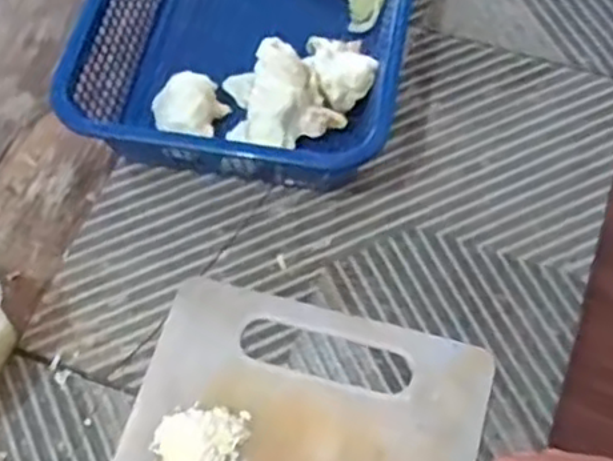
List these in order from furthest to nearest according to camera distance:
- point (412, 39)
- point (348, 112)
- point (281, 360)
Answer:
point (412, 39) > point (348, 112) > point (281, 360)

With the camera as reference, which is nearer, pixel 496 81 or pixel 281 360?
pixel 281 360

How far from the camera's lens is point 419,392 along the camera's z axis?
0.603 metres

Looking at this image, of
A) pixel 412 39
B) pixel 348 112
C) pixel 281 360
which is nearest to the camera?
pixel 281 360

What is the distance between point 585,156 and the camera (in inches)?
27.76

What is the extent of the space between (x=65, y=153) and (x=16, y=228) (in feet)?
0.255

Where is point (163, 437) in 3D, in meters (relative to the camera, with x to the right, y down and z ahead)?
(-0.102, 0.149, 0.594)

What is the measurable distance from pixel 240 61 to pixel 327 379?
0.317 m

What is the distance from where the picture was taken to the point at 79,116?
63.1cm

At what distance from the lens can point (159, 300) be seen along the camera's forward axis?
649 mm

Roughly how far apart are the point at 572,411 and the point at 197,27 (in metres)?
1.128

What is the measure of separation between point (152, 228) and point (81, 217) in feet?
0.205

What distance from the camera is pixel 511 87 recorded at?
2.407 ft

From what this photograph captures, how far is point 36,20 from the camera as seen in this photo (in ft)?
2.654

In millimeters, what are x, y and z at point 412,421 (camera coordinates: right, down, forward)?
(77, 139, 595)

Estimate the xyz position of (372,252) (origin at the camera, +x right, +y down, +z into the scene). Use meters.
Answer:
(0.053, 0.018, 0.666)

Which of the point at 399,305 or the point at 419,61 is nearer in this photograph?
the point at 399,305

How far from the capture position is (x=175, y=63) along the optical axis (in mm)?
754

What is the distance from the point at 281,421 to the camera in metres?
0.605

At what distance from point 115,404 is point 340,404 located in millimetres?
167

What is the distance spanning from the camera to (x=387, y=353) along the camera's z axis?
2.041 feet

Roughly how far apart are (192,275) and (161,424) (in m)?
0.122

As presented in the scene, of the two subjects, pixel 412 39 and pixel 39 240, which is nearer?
pixel 39 240
